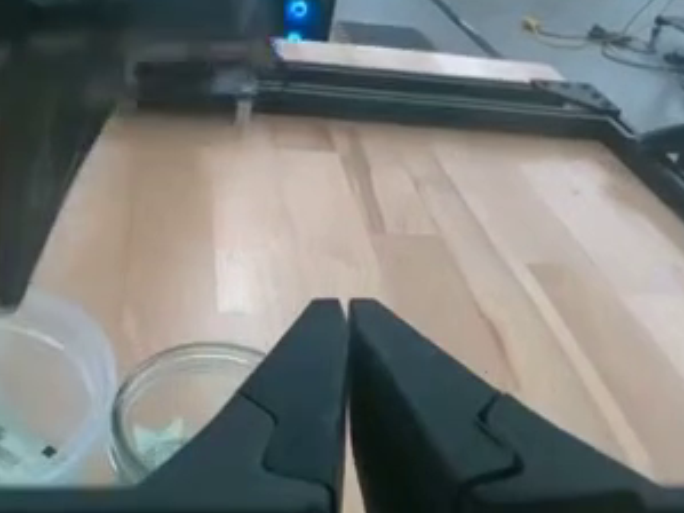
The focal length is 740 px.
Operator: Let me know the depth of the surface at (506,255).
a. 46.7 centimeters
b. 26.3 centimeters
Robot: a.
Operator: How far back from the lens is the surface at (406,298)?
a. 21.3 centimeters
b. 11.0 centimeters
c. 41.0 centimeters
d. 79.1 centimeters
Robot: c.
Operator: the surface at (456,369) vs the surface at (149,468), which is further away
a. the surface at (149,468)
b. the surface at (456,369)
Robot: a.
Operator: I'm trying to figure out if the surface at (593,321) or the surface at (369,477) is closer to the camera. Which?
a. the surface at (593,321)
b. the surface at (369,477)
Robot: b.
